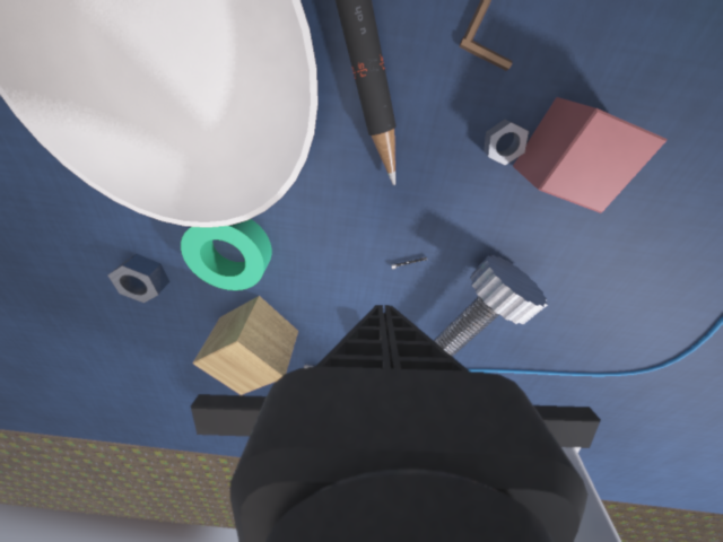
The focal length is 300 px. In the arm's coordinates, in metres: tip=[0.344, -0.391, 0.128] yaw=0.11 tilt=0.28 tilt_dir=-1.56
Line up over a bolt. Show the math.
Bolt: pixel (409, 262)
Spot straight below the gripper: (382, 241)
Gap right in the image ≈ 0.021 m
Gap up in the image ≈ -0.014 m
Image right, in the arm's axes = (cos(yaw), sin(yaw)) = (cos(0.11), sin(0.11)) = (0.994, 0.110)
Image up, in the arm's axes = (-sin(yaw), cos(yaw)) = (-0.110, 0.994)
Move = gap right * image right + gap up * image up = 0.021 * (0.994, 0.110) + (-0.014) * (-0.110, 0.994) = (0.022, -0.012) m
Target = tip + move = (0.344, -0.391) + (0.022, -0.012) = (0.366, -0.403) m
Length of the move = sqrt(0.022^2 + (-0.012)^2) = 0.025 m
Lined up before the move (within 0.02 m)? 0.025 >= 0.02, so no
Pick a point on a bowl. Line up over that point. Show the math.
Bowl: pixel (166, 98)
Spot straight below the gripper: (382, 241)
Gap right in the image ≈ -0.124 m
Gap up in the image ≈ 0.090 m
Image right, in the arm's axes = (cos(yaw), sin(yaw)) = (cos(0.11), sin(0.11)) = (0.994, 0.110)
Image up, in the arm's axes = (-sin(yaw), cos(yaw)) = (-0.110, 0.994)
Move = gap right * image right + gap up * image up = -0.124 * (0.994, 0.110) + 0.090 * (-0.110, 0.994) = (-0.133, 0.076) m
Target = tip + move = (0.344, -0.391) + (-0.133, 0.076) = (0.211, -0.315) m
Length of the move = sqrt((-0.133)^2 + 0.076^2) = 0.153 m
Lined up before the move (within 0.02 m)? 0.153 >= 0.02, so no
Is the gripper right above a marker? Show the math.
Marker: pixel (369, 76)
Spot straight below the gripper: (382, 241)
Gap right in the image ≈ -0.012 m
Gap up in the image ≈ 0.103 m
Image right, in the arm's axes = (cos(yaw), sin(yaw)) = (cos(0.11), sin(0.11)) = (0.994, 0.110)
Image up, in the arm's axes = (-sin(yaw), cos(yaw)) = (-0.110, 0.994)
Move = gap right * image right + gap up * image up = -0.012 * (0.994, 0.110) + 0.103 * (-0.110, 0.994) = (-0.023, 0.101) m
Target = tip + move = (0.344, -0.391) + (-0.023, 0.101) = (0.321, -0.290) m
Length of the move = sqrt((-0.023)^2 + 0.101^2) = 0.104 m
Lined up (within 0.02 m)? 0.104 >= 0.02, so no
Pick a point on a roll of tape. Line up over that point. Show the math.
Roll of tape: pixel (220, 265)
Spot straight below the gripper: (382, 241)
Gap right in the image ≈ -0.121 m
Gap up in the image ≈ -0.020 m
Image right, in the arm's axes = (cos(yaw), sin(yaw)) = (cos(0.11), sin(0.11)) = (0.994, 0.110)
Image up, in the arm's axes = (-sin(yaw), cos(yaw)) = (-0.110, 0.994)
Move = gap right * image right + gap up * image up = -0.121 * (0.994, 0.110) + (-0.020) * (-0.110, 0.994) = (-0.118, -0.033) m
Target = tip + move = (0.344, -0.391) + (-0.118, -0.033) = (0.226, -0.424) m
Length of the move = sqrt((-0.118)^2 + (-0.033)^2) = 0.123 m
Lined up before the move (within 0.02 m)? 0.123 >= 0.02, so no
